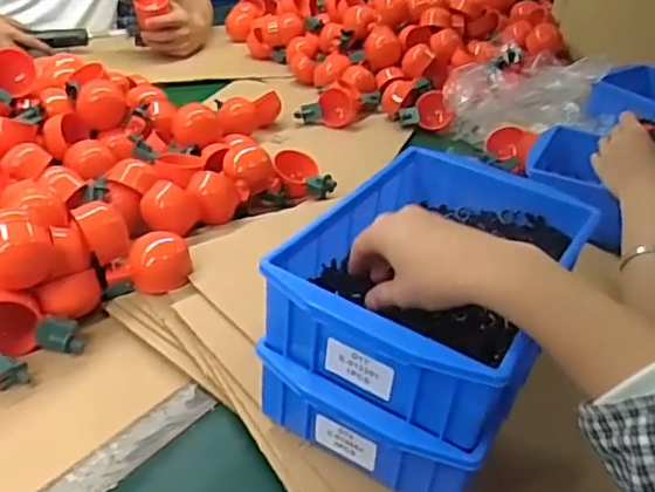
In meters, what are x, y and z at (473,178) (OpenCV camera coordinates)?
(0.131, -0.060, 0.593)

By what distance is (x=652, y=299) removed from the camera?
2.036ft

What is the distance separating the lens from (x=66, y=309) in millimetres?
637

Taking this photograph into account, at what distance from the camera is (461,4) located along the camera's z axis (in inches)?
52.19

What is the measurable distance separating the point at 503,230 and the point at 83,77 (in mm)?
666

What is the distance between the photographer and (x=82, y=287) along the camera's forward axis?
2.122 ft

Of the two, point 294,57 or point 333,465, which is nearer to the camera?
point 333,465

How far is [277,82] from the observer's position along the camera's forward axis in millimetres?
1316

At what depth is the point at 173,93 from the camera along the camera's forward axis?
141.8 centimetres

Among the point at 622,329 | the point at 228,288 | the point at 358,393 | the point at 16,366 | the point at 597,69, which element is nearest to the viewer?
the point at 622,329

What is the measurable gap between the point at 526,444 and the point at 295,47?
97.6cm

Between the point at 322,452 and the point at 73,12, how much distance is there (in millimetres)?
1290

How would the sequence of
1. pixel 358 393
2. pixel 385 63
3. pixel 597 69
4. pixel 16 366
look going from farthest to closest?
pixel 385 63, pixel 597 69, pixel 16 366, pixel 358 393

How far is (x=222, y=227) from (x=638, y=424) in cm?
52.6

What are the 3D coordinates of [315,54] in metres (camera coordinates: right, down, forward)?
(-0.025, -0.387, 1.336)

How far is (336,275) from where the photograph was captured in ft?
1.689

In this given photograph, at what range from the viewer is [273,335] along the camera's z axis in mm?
476

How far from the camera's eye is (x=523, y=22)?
4.312 ft

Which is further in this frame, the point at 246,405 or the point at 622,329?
the point at 246,405

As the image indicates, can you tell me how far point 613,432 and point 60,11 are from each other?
1.445 metres

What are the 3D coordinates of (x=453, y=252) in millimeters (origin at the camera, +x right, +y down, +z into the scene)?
(77, 4, 405)

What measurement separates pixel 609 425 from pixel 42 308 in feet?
1.643

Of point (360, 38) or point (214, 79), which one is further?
point (214, 79)
